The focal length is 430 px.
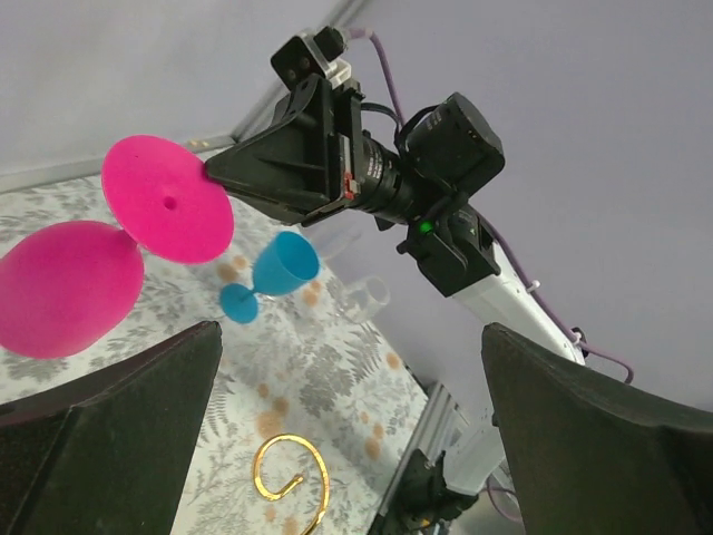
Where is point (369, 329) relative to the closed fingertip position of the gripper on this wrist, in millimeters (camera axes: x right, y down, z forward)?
(25, 105, 810)

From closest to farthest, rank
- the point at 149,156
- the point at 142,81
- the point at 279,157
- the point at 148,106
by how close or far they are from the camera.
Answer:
the point at 149,156 < the point at 279,157 < the point at 142,81 < the point at 148,106

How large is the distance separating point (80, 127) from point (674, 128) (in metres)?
0.884

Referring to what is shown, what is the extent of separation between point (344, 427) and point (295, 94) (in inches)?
23.73

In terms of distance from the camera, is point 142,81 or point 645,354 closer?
point 142,81

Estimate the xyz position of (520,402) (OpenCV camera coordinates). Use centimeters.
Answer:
(4.3, 3.4, 11.4)

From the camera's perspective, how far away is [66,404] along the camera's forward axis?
0.077 meters

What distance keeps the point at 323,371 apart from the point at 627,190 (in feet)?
2.021

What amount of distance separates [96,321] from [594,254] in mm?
794

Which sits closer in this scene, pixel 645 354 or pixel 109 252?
pixel 109 252

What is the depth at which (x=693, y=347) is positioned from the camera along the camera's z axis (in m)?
0.782

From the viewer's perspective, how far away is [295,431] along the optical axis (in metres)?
0.689

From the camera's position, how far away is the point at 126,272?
269 mm

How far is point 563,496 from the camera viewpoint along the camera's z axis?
9.1 cm

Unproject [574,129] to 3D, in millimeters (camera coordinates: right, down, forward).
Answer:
(363, -242, 728)

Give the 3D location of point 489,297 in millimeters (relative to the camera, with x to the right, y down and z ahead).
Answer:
(124, 23, 415)

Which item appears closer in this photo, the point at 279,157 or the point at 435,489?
the point at 279,157

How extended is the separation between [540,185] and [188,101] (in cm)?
63.6

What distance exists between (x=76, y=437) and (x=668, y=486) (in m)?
0.093

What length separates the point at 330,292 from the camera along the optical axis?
36.48 inches

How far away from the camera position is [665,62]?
2.109 ft

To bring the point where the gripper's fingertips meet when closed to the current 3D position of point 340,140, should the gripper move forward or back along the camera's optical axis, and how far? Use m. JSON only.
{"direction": "forward", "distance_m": 0.150}

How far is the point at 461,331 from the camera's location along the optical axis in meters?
0.968

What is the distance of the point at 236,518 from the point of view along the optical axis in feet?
1.829

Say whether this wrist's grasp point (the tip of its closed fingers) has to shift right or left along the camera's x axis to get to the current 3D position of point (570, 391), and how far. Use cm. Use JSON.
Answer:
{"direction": "right", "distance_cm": 4.7}

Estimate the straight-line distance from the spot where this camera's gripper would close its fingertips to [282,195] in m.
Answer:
0.158

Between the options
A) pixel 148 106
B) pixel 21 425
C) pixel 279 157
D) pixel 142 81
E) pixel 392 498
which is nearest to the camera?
pixel 21 425
